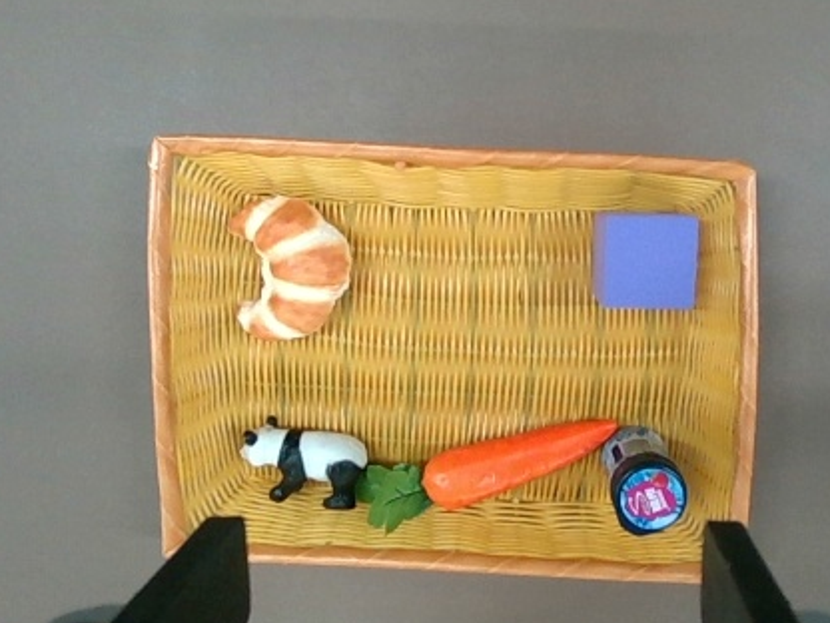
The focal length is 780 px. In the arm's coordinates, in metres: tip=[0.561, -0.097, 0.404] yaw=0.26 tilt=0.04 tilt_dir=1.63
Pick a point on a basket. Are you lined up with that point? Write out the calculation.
Basket: pixel (469, 334)
Where the gripper would land: (505, 334)
Offset right in the picture: about -0.027 m
Offset up in the picture: about 0.001 m
Picture right, in the arm's axes = (cos(yaw), sin(yaw)) = (cos(0.26), sin(0.26)) = (0.966, 0.257)
Picture up, in the arm's axes = (-sin(yaw), cos(yaw)) = (-0.257, 0.966)
Move = offset right * picture right + offset up * picture up = -0.027 * (0.966, 0.257) + 0.001 * (-0.257, 0.966) = (-0.026, -0.006) m
Goal = tip + move = (0.561, -0.097) + (-0.026, -0.006) = (0.535, -0.103) m
Length of the move = sqrt((-0.026)^2 + (-0.006)^2) = 0.027 m
Lined up (within 0.02 m)? 0.027 >= 0.02, so no
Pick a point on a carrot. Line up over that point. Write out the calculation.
Carrot: pixel (469, 474)
Where the gripper would land: (505, 334)
Offset right in the picture: about -0.026 m
Offset up in the picture: about -0.093 m
Picture right, in the arm's axes = (cos(yaw), sin(yaw)) = (cos(0.26), sin(0.26)) = (0.966, 0.257)
Picture up, in the arm's axes = (-sin(yaw), cos(yaw)) = (-0.257, 0.966)
Move = offset right * picture right + offset up * picture up = -0.026 * (0.966, 0.257) + (-0.093) * (-0.257, 0.966) = (-0.001, -0.097) m
Goal = tip + move = (0.561, -0.097) + (-0.001, -0.097) = (0.560, -0.194) m
Length of the move = sqrt((-0.001)^2 + (-0.097)^2) = 0.097 m
Lined up to begin with (within 0.02 m)? 0.097 >= 0.02, so no
